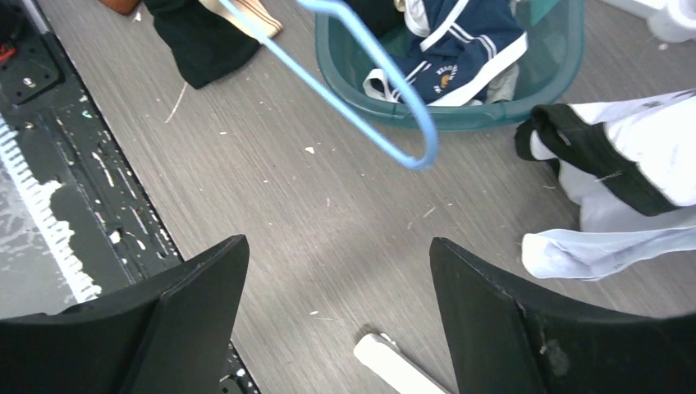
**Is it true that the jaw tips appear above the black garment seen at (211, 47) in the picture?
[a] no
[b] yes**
[a]

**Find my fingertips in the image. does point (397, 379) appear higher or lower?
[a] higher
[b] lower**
[b]

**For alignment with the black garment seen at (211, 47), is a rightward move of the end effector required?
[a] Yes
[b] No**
[b]

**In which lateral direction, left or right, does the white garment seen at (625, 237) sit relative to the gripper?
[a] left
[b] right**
[b]

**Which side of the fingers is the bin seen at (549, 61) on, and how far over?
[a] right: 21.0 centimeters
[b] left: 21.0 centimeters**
[a]

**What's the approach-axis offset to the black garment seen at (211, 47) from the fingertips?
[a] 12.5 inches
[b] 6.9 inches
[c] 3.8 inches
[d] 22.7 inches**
[a]

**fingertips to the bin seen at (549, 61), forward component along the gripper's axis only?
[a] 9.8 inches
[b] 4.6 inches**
[a]

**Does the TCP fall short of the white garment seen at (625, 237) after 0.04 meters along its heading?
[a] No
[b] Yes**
[b]

